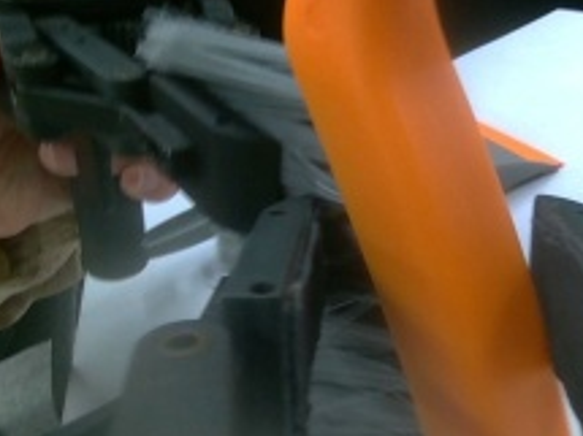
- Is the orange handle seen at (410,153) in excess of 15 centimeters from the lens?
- no
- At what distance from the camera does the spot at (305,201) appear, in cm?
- around 10.2 centimeters
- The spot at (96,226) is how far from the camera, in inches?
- around 8.8 inches
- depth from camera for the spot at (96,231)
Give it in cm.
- around 22.6 centimeters
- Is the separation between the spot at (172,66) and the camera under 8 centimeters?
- no
